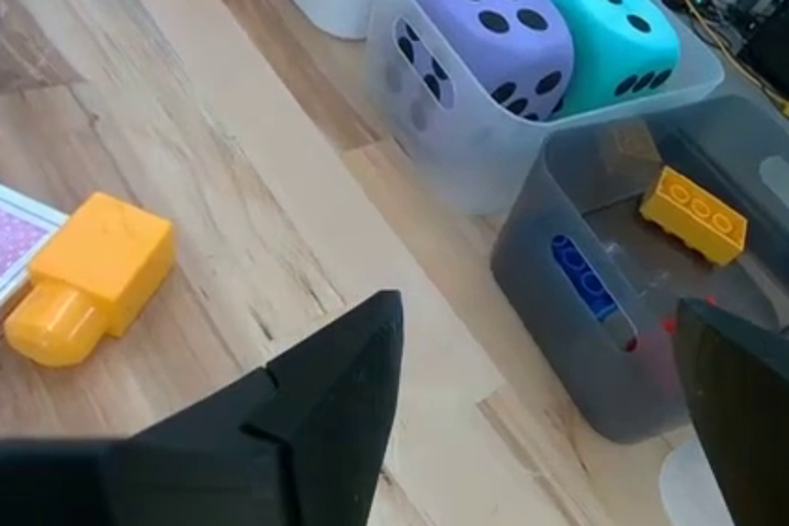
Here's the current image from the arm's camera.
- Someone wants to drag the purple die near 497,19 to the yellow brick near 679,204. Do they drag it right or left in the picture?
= right
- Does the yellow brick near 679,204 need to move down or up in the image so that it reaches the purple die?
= up
